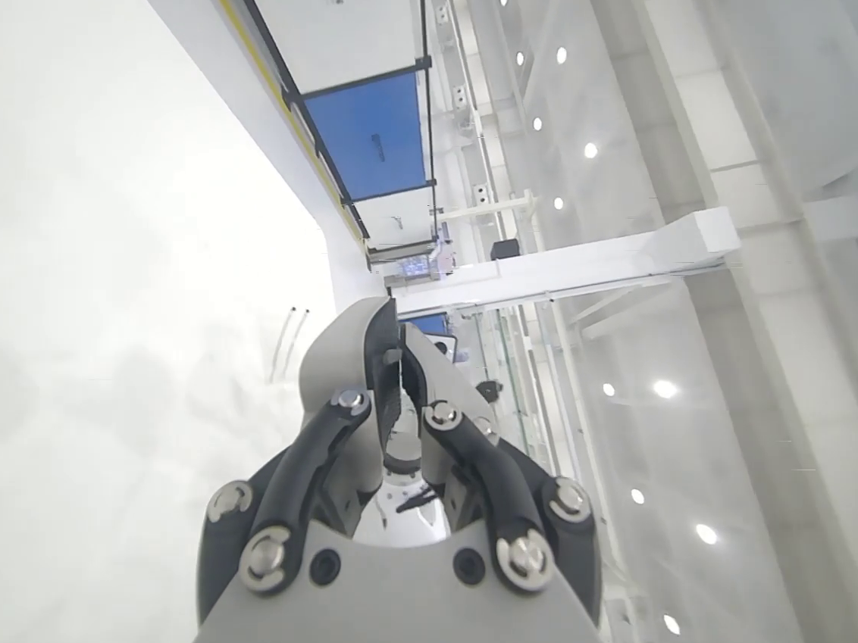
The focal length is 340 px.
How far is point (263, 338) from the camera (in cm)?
44.8
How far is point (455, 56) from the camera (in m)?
4.619
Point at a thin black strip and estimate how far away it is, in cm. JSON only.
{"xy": [421, 63], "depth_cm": 210.0}
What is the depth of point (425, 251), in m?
4.557
